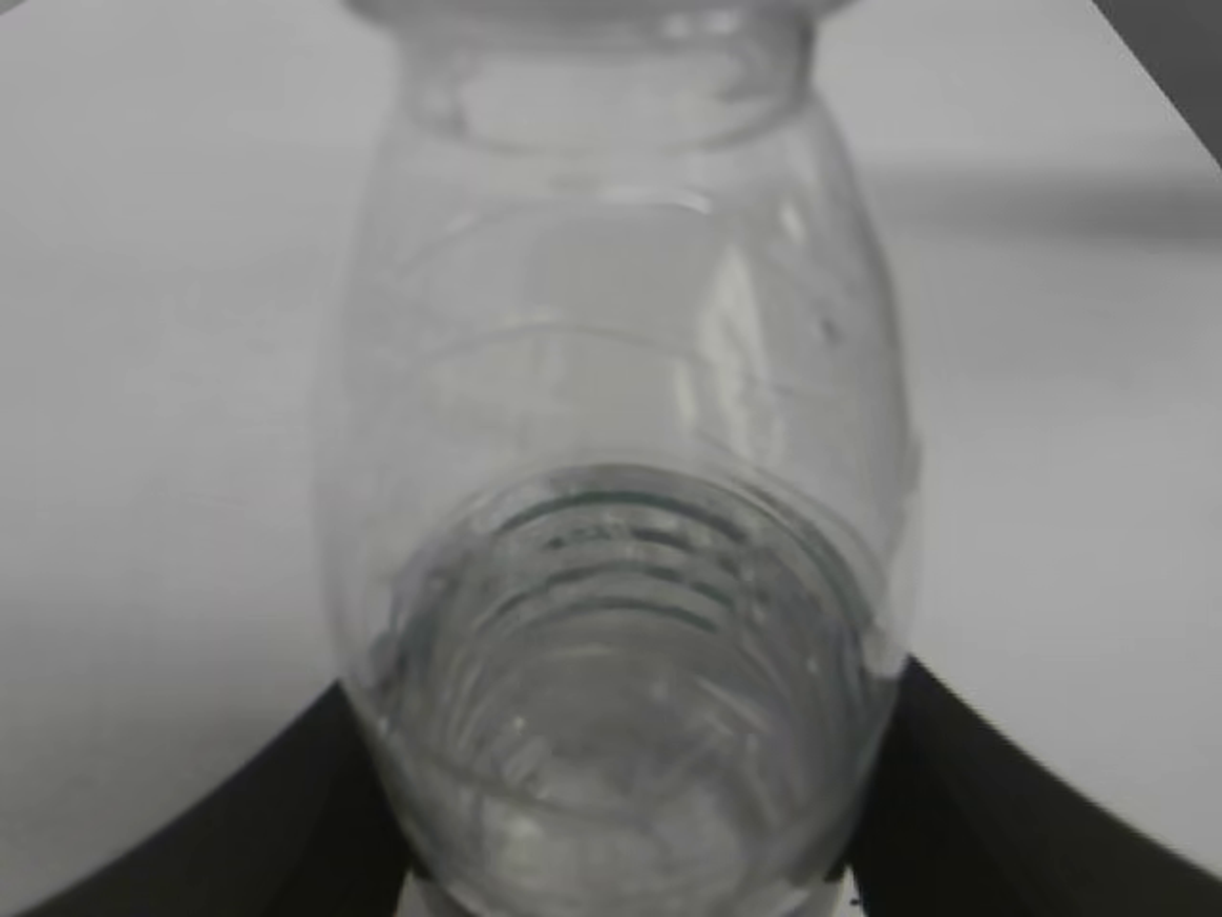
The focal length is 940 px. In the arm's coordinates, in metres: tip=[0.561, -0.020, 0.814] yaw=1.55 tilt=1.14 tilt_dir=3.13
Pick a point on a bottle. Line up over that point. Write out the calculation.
Bottle: pixel (617, 453)
Going straight down, the gripper lands at: (636, 885)
Gap right in the image ≈ -0.004 m
Gap up in the image ≈ 0.107 m
Image right, in the arm's axes = (cos(yaw), sin(yaw)) = (cos(1.55), sin(1.55)) = (0.021, 1.000)
Image up, in the arm's axes = (-sin(yaw), cos(yaw)) = (-1.000, 0.021)
Move = gap right × image right + gap up × image up = -0.004 × (0.021, 1.000) + 0.107 × (-1.000, 0.021) = (-0.107, -0.002) m
Goal = tip + move = (0.561, -0.020) + (-0.107, -0.002) = (0.454, -0.022) m
Length of the move = √((-0.107)² + (-0.002)²) = 0.107 m
Lined up before the move (within 0.02 m)? 0.107 ≥ 0.02, so no
